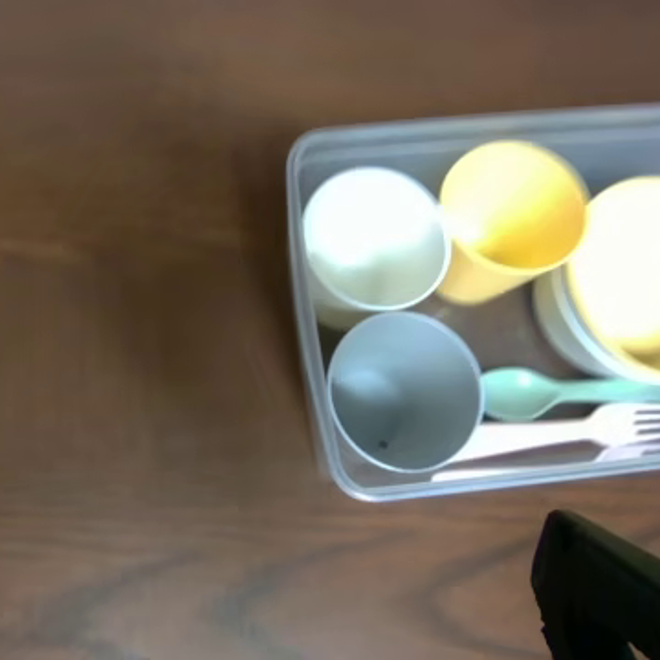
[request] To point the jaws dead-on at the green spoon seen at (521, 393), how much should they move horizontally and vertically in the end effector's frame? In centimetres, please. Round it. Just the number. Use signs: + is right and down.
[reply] [17, 13]
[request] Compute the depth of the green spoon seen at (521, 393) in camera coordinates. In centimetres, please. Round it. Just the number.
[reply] 37
